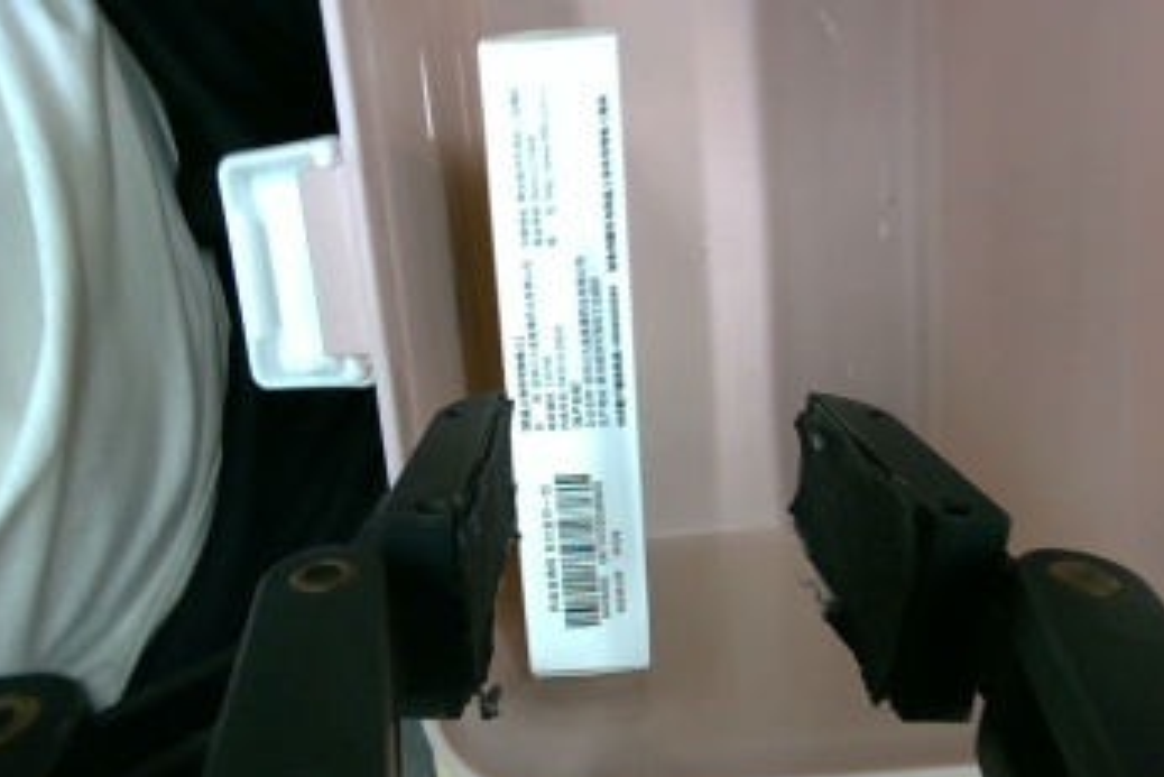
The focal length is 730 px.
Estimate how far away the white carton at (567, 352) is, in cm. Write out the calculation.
Physical size: about 2.8 cm
Endpoints: (501, 357), (632, 349)
Size in pixels = sqrt((632 - 501)^2 + (357 - 349)^2) = 131 px
Depth = focal length * physical size / size in pixels = 730 * 2.8 / 131 = 15.6 cm
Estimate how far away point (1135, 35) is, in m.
0.150
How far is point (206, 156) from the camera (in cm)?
25.4
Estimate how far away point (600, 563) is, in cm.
16.6
